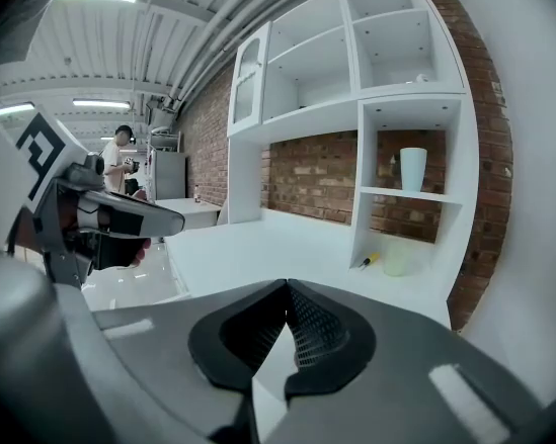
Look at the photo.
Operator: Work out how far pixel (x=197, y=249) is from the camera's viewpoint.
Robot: 22.2 inches
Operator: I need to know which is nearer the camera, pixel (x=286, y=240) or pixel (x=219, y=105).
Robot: Pixel (x=286, y=240)
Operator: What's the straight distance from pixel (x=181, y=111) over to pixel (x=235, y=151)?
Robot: 136.6 inches
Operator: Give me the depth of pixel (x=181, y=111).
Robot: 107.4 inches
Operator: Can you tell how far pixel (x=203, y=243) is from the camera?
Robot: 24.4 inches
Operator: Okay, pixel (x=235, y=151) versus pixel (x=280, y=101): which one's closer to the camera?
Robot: Pixel (x=280, y=101)
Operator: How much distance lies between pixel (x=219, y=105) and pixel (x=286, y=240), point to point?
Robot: 70.0 inches
